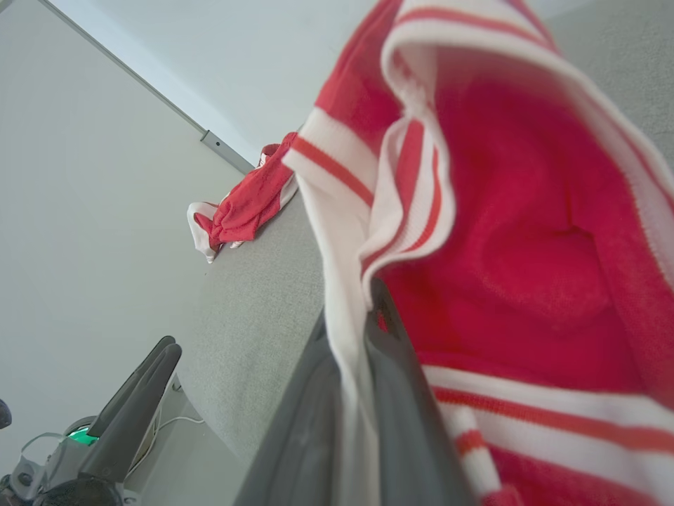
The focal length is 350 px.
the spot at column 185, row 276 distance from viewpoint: 108.3 centimetres
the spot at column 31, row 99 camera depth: 85.9 centimetres
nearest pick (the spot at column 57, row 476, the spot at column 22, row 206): the spot at column 57, row 476
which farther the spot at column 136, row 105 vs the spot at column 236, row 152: the spot at column 236, row 152
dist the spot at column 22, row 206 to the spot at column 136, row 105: 37.6 centimetres
